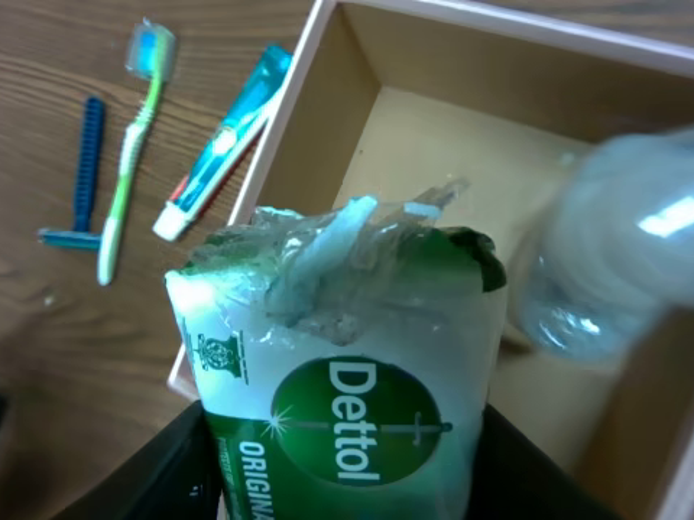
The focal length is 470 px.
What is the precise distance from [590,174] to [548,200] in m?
0.109

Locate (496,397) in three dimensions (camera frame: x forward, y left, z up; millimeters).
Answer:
(261, -83, -77)

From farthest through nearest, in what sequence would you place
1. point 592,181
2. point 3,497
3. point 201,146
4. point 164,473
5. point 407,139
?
point 3,497, point 201,146, point 407,139, point 592,181, point 164,473

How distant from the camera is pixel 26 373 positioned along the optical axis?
0.355 metres

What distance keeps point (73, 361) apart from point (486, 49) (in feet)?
1.125

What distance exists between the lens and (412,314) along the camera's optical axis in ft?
0.217

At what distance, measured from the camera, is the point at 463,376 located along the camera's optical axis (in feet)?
0.228

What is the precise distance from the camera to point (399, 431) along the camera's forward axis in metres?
0.071

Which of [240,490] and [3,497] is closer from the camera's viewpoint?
[240,490]

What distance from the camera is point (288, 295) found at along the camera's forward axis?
67 mm

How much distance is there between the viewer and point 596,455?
0.753 ft

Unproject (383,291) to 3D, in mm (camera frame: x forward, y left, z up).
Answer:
(66, -5, -4)

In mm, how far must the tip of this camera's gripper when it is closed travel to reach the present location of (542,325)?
103

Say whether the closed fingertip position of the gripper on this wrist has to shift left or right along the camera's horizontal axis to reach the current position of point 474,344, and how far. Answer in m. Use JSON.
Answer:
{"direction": "right", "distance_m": 0.020}

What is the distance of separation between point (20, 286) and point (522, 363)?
371 mm

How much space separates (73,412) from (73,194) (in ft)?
0.539

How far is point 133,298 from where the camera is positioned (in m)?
0.333

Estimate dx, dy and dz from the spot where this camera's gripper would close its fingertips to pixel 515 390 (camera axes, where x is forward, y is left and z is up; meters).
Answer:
(0.164, -0.094, -0.037)

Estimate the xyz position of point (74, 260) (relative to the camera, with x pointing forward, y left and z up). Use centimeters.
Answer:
(35.1, 20.7, -0.1)

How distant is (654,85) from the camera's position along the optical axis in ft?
0.590

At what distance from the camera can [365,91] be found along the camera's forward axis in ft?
0.893

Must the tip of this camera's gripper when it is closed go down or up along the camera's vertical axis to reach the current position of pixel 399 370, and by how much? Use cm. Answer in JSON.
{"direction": "up", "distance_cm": 1.8}

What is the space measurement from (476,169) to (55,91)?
0.335 m

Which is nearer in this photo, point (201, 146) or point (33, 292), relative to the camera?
point (201, 146)

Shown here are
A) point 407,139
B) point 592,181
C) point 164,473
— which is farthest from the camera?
point 407,139
